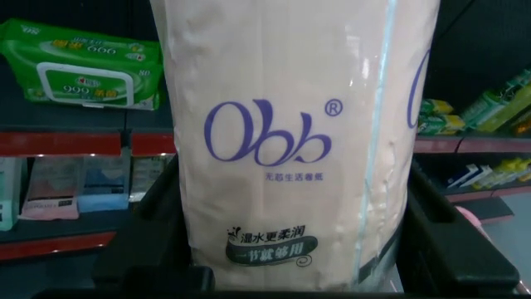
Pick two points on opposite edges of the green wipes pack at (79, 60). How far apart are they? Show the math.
Actual span ≈ 10.4 cm
Edge pixels: (75, 103), (83, 31)
Span in the image = √((83 − 75)² + (103 − 31)²) = 72 px
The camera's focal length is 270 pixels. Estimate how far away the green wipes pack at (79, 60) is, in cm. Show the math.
Distance from the camera = focal length × actual span / span in the image = 270 × 10.4 / 72 = 39.0 cm
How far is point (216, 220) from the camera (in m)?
0.073
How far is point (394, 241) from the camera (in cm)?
8.2
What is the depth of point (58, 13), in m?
0.533
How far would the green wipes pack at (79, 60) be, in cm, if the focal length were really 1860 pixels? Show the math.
Distance from the camera = focal length × actual span / span in the image = 1860 × 10.4 / 72 = 268.7 cm
